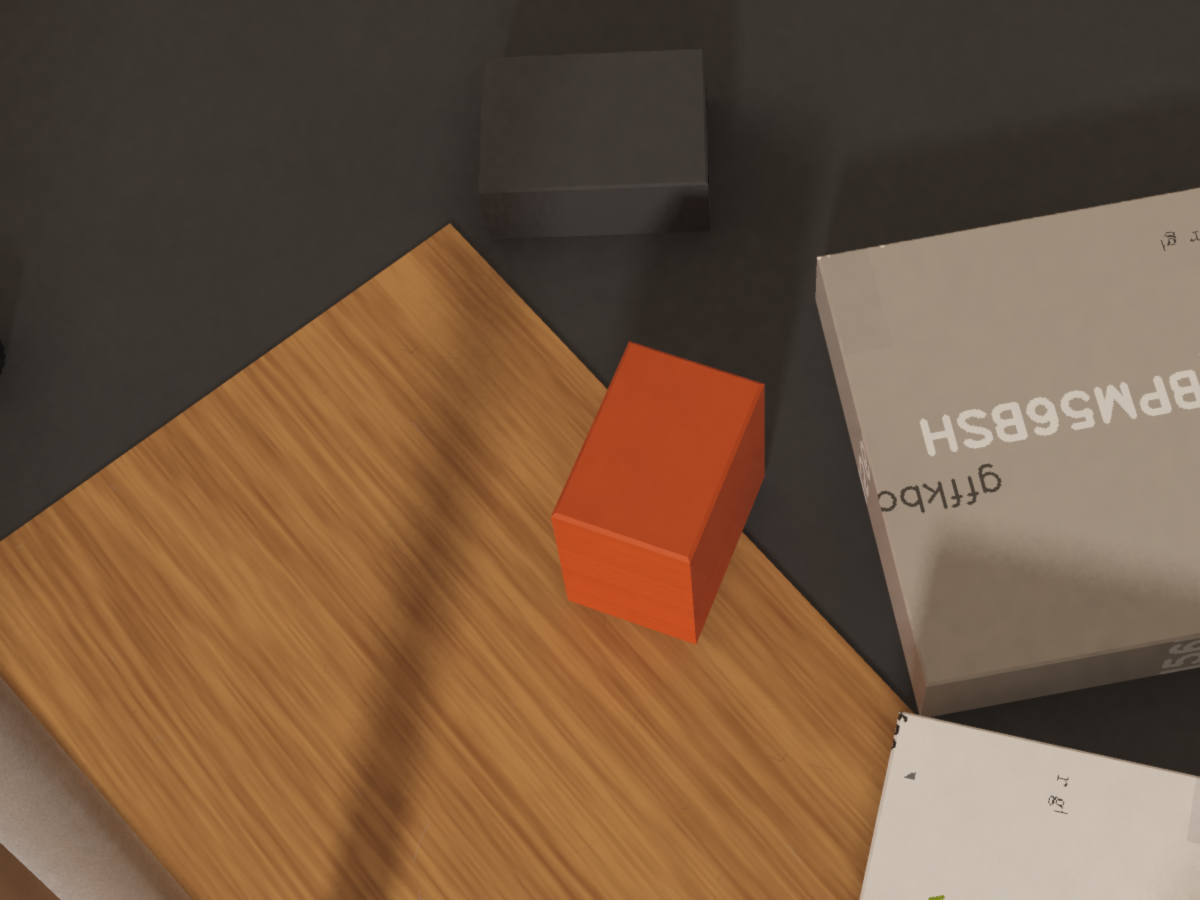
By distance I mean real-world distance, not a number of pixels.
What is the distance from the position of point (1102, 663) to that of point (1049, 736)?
2.7cm

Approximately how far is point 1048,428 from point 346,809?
0.225 m

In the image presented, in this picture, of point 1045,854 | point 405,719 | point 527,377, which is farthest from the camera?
point 527,377

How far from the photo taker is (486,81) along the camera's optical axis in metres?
0.694

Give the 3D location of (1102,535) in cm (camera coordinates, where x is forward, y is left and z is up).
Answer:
(61.2, -13.9, -2.4)

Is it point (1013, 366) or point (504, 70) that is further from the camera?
point (504, 70)

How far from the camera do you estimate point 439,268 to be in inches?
27.38

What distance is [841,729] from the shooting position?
618 mm

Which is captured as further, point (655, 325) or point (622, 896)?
point (655, 325)

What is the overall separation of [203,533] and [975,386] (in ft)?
0.759

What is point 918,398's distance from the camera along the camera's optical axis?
0.635 meters

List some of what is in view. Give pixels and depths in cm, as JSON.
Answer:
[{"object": "block", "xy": [661, 491], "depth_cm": 58.9}]

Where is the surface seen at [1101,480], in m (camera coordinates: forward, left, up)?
(0.619, -0.140, -0.009)

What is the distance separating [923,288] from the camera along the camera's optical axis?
25.64 inches

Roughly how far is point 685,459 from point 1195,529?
0.472 feet

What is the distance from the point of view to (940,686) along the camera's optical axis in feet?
1.961

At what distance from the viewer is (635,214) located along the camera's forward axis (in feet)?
2.254

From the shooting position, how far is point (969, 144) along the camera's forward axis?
2.312 feet
